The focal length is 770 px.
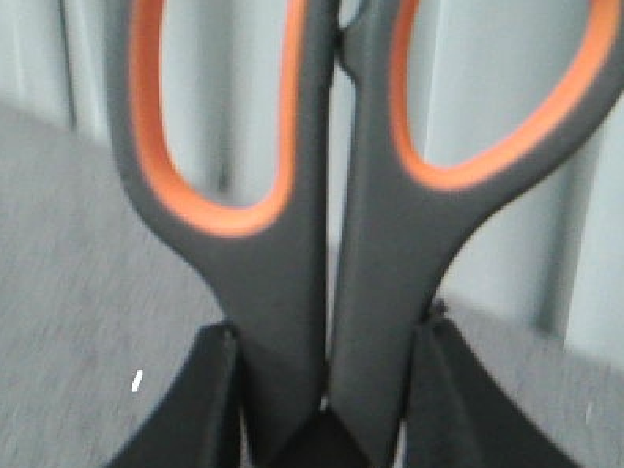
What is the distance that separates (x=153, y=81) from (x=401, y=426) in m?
0.063

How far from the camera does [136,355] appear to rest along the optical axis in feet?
1.591

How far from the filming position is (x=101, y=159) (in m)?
0.700

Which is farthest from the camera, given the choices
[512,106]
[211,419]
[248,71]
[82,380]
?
[248,71]

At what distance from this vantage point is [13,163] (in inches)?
26.90

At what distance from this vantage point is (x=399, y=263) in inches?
4.45

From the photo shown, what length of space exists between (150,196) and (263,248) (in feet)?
0.059

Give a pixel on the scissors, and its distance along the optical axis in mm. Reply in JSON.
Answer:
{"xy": [369, 237], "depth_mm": 113}

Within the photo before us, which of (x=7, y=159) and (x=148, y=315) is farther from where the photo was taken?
(x=7, y=159)

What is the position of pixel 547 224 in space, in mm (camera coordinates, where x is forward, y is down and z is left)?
(525, -7, -161)

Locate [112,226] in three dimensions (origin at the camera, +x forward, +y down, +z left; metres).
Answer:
(0.608, -0.007, 0.156)

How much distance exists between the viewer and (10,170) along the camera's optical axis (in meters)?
0.672

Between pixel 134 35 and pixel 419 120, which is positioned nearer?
pixel 134 35

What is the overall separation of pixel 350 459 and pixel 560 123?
61 millimetres

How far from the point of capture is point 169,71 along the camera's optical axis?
26.02 inches

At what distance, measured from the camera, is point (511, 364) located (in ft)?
1.655

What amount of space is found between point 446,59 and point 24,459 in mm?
335

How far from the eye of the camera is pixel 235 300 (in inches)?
4.38
